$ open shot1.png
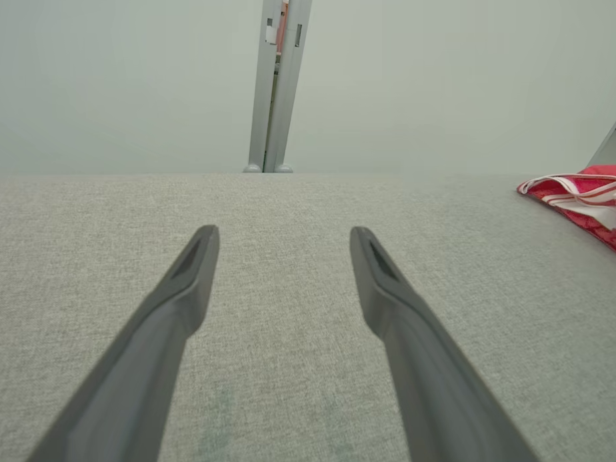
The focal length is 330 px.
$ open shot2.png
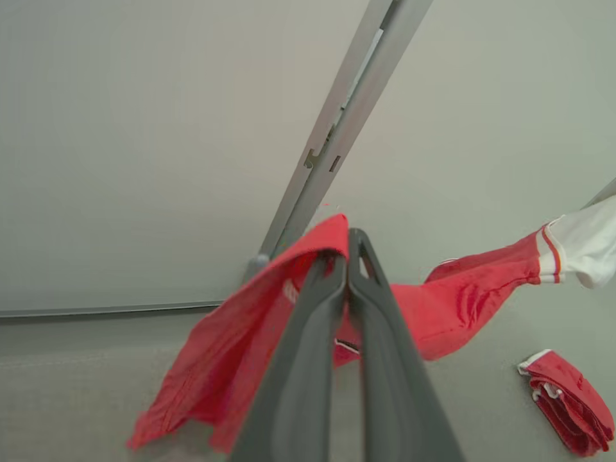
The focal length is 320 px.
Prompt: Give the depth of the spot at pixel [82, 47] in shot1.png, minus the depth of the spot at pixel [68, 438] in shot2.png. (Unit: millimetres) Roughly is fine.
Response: 175 millimetres

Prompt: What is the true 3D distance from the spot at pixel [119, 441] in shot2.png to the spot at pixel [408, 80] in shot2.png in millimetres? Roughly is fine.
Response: 543 millimetres

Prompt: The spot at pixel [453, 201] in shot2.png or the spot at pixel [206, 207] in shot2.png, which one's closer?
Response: The spot at pixel [206, 207] in shot2.png

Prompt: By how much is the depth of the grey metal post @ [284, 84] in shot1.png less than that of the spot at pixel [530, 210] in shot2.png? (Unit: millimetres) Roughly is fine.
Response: 215 millimetres

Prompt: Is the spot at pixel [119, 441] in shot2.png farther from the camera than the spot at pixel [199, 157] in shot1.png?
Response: Nope

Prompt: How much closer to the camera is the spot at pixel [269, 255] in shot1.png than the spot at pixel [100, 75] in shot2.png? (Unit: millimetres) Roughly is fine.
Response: 122 millimetres

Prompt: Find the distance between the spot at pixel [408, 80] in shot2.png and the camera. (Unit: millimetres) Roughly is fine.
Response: 453 millimetres

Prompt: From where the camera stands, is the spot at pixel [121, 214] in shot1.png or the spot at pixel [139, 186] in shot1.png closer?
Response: The spot at pixel [121, 214] in shot1.png

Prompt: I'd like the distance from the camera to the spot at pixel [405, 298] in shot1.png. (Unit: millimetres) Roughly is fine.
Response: 80 millimetres

